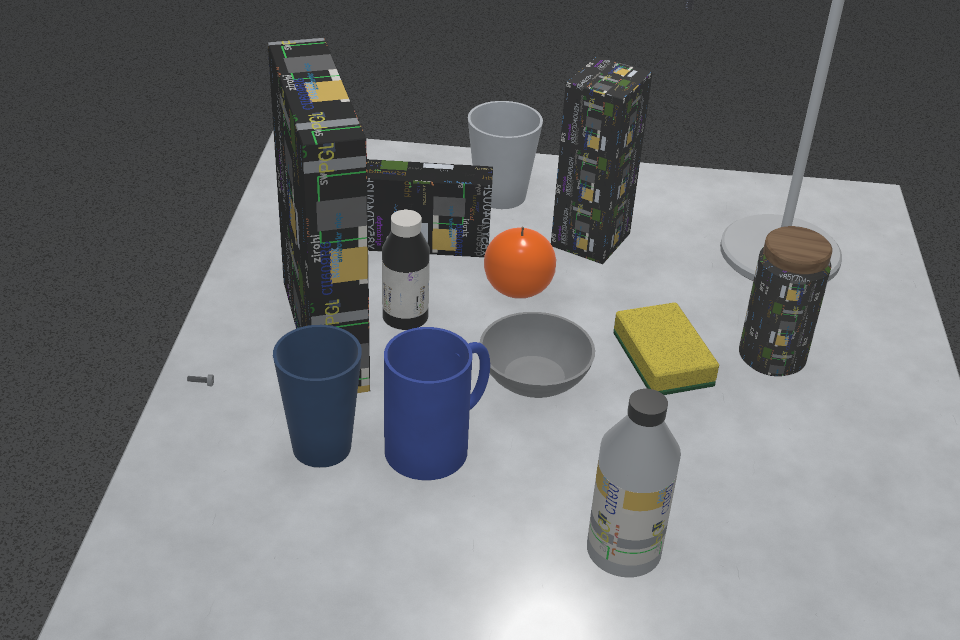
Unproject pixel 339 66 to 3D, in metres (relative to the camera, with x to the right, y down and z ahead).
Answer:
(-0.375, -0.677, 3.365)

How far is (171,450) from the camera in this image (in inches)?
45.08

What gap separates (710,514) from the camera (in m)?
1.11

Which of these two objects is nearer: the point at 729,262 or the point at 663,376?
the point at 663,376

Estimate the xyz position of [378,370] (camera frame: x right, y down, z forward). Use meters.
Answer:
(-0.100, 0.050, 1.245)

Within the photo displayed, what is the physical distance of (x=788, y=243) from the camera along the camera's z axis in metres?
1.20

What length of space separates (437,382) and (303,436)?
0.14m

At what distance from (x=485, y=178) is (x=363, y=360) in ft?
0.91

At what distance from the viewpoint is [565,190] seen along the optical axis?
1376 mm

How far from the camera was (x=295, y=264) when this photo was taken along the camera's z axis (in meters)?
1.21

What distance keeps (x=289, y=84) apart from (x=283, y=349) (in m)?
0.23

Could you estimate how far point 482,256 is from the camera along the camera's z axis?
1404 millimetres

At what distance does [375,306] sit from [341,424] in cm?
24.4

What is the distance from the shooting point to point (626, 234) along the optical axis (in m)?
1.44

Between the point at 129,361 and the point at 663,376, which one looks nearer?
the point at 663,376

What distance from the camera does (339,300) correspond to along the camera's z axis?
114.2cm

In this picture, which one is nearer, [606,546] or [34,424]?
[606,546]
